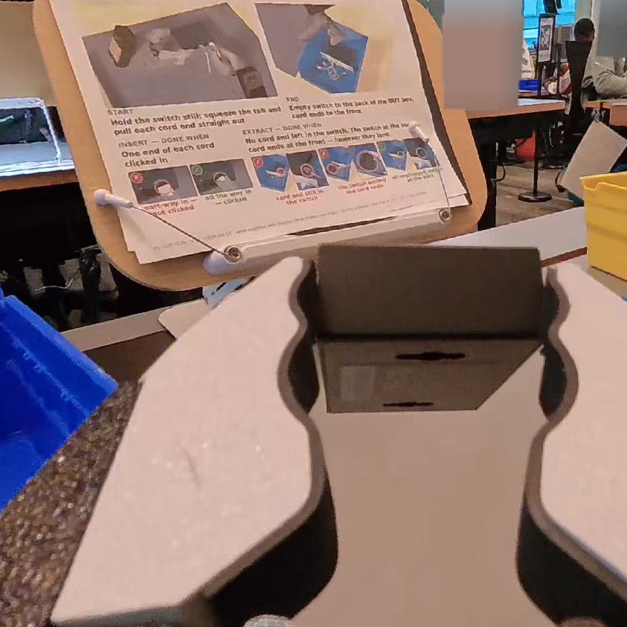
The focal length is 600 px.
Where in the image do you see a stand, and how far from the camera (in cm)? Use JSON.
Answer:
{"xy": [76, 127], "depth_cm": 44.1}

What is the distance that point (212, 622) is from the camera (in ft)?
0.217

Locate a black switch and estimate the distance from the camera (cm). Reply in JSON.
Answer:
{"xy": [426, 291], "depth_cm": 12.1}

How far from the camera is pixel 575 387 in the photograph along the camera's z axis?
8.4 centimetres

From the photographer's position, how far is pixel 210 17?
487 millimetres

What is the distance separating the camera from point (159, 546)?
7.2 centimetres

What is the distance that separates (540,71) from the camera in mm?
4064

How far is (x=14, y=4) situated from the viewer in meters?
1.493

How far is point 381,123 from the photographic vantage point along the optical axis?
0.525 meters
